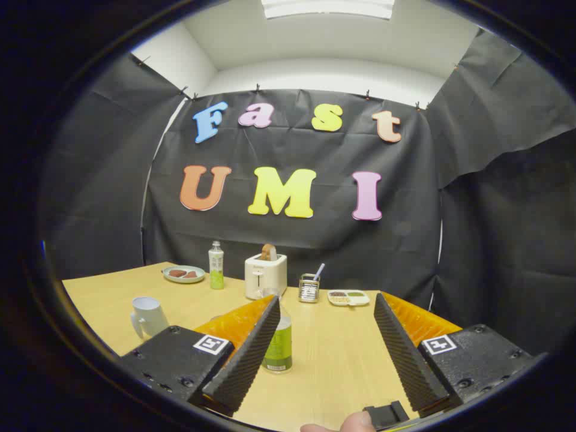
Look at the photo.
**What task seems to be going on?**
The gripper seems to be reaching for a bottle on the table.

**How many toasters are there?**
One toaster

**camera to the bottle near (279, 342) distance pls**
23.5 cm.

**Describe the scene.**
A gripper with black and orange fingers reaches over a light wooden table holding bottles, a cup, a toaster, a grater and plates of items. Black sheeting hangs behind the table, decorated with large colorful letters. A bright light panel is visible on the ceiling above.

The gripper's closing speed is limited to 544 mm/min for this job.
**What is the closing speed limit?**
The closing speed limit is 544 mm/min.

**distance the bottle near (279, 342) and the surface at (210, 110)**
150.6 cm.

